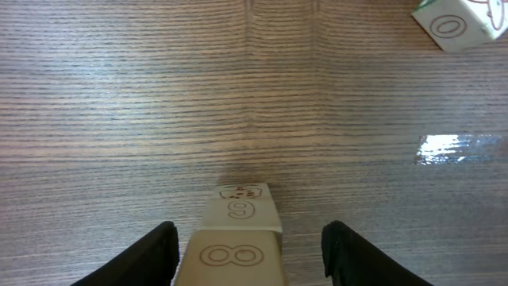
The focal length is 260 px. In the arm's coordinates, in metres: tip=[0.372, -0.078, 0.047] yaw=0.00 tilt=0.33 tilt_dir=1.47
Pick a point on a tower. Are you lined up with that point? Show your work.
Tower: at (239, 256)
Where the gripper would land: (251, 234)
Error right in the image ≈ -0.004 m
Error up in the image ≈ 0.000 m
Image right, in the arm's axes = (cos(yaw), sin(yaw)) = (cos(0.00), sin(0.00)) = (1.000, 0.000)
Image up, in the arm's axes = (-sin(yaw), cos(yaw)) = (0.000, 1.000)
Move = error right · image right + error up · image up = -0.004 · (1.000, 0.000) + 0.000 · (0.000, 1.000) = (-0.004, 0.000) m
New position = tip + move = (0.372, -0.078) + (-0.004, 0.000) = (0.368, -0.078) m
Length of the move = √((-0.004)² + 0.000²) = 0.004 m
Lined up (within 0.02 m)? 0.004 < 0.02, so yes
